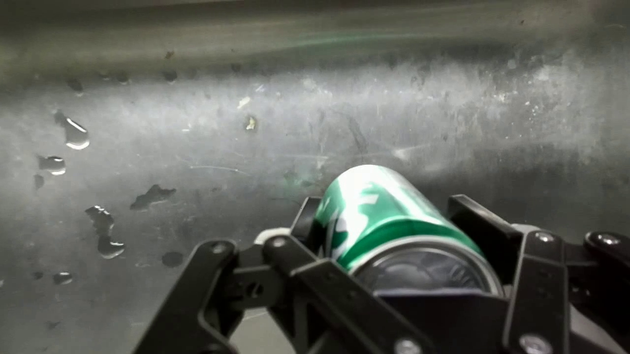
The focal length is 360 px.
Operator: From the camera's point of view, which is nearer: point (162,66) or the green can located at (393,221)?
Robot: The green can located at (393,221)
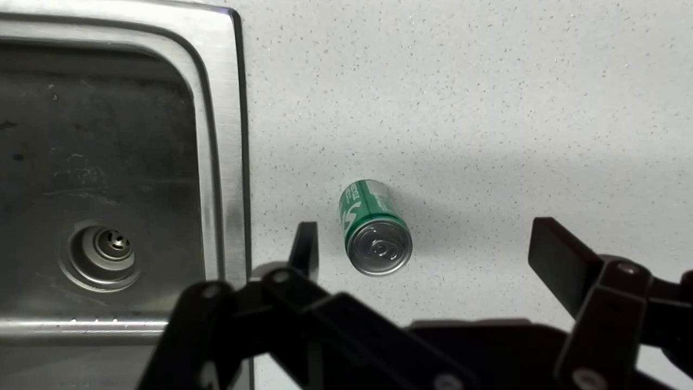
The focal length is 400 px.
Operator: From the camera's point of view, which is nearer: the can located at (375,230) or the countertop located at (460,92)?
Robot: The can
